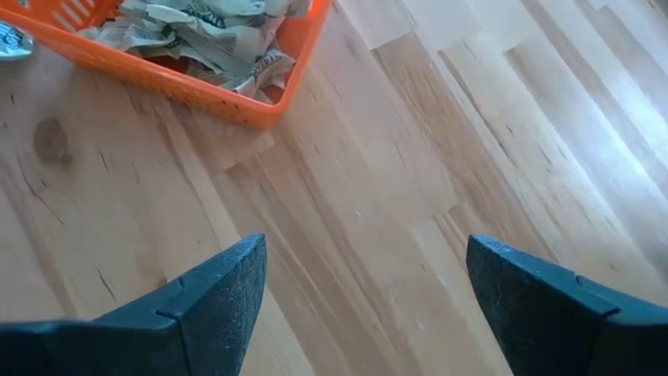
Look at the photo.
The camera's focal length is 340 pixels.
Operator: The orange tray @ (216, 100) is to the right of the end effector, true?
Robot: no
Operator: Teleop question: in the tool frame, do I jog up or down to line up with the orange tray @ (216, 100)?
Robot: up
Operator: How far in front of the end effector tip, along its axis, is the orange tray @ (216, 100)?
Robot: 0.080 meters
